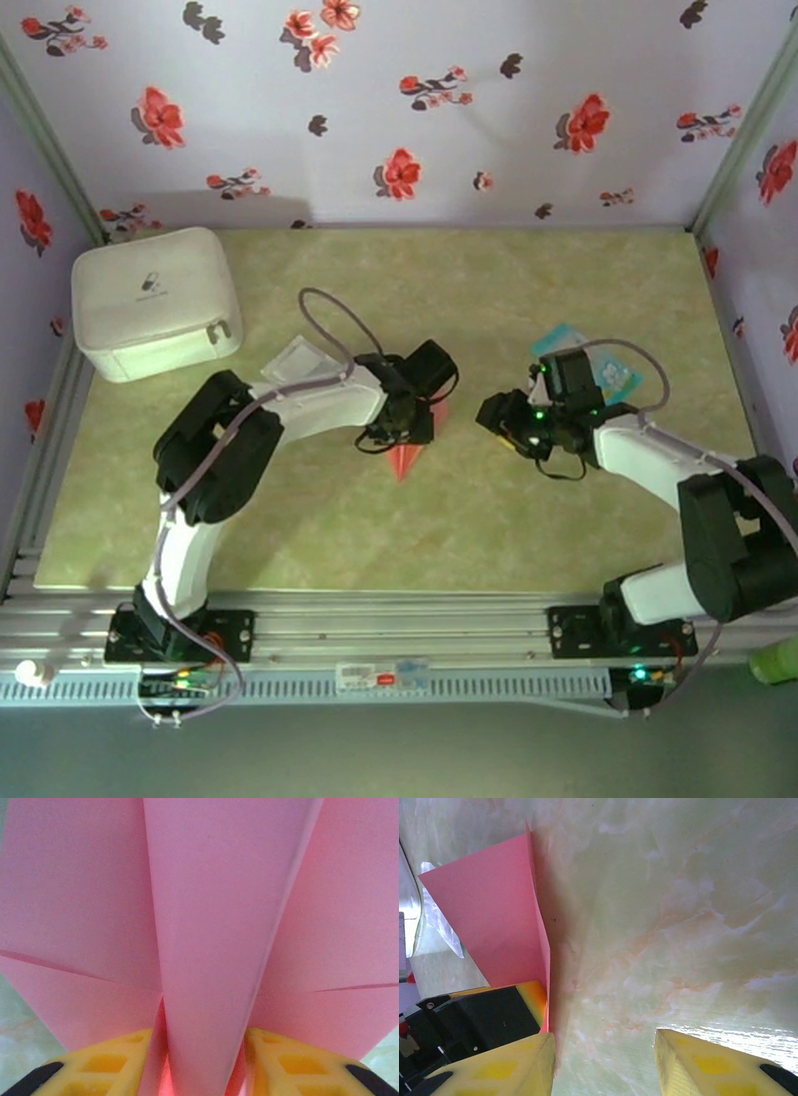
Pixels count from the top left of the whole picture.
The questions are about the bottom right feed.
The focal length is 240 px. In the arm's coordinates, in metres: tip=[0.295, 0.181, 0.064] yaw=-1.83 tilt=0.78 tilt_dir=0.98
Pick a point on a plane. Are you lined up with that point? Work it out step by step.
Plane: pixel (492, 916)
Where the gripper would land, going straight down: (670, 999)
Offset right in the picture ≈ -0.136 m
Offset up in the picture ≈ 0.042 m
Picture right, in the arm's axes = (cos(yaw), sin(yaw)) = (cos(-1.83), sin(-1.83)) = (-0.256, -0.967)
Picture up, in the arm's axes = (-sin(yaw), cos(yaw)) = (0.967, -0.256)
Move = offset right × picture right + offset up × picture up = -0.136 × (-0.256, -0.967) + 0.042 × (0.967, -0.256) = (0.075, 0.121) m
Goal = tip + move = (0.295, 0.181) + (0.075, 0.121) = (0.370, 0.302) m
Distance to move = √(0.075² + 0.121²) = 0.142 m
Lined up (within 0.02 m)? 0.142 ≥ 0.02, so no
